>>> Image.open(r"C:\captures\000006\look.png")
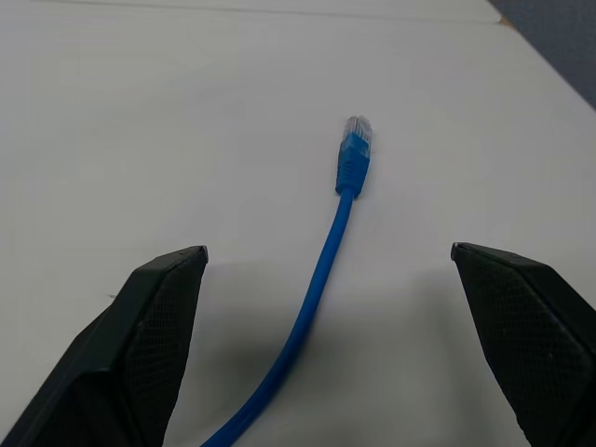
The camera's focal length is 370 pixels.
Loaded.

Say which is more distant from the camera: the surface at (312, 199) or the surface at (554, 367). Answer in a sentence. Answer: The surface at (312, 199) is farther.
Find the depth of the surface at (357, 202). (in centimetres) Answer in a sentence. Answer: Its depth is about 14.9 centimeters.
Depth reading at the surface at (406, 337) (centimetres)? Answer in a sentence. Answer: I'd say 11.6 centimeters.
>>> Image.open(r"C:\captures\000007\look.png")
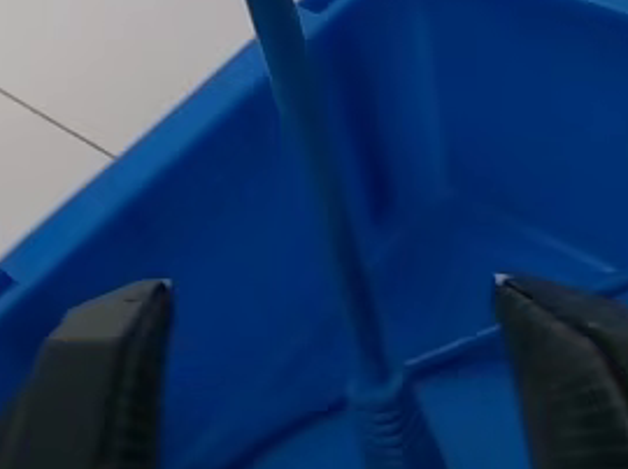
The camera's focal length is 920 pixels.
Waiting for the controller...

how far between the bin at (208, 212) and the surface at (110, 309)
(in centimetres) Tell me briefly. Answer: Around 11.2 centimeters, point to point.
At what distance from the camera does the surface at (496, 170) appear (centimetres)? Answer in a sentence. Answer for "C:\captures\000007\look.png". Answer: Its depth is about 23.7 centimeters.
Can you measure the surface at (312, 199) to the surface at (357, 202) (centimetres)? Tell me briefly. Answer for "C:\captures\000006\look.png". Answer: Looks like 1.8 centimeters.
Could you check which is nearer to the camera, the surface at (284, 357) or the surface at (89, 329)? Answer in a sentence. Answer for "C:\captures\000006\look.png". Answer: I'd say the surface at (89, 329).
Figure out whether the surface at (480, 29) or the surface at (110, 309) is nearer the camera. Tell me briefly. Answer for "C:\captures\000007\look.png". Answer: The surface at (110, 309).
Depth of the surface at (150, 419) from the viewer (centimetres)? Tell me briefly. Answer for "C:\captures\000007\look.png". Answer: 7.8 centimeters from the camera.
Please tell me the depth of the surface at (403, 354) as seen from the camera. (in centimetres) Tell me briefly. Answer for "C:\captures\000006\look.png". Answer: About 11.3 centimeters.
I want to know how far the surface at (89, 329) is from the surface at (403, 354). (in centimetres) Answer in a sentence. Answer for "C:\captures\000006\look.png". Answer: It comes to 8.9 centimeters.
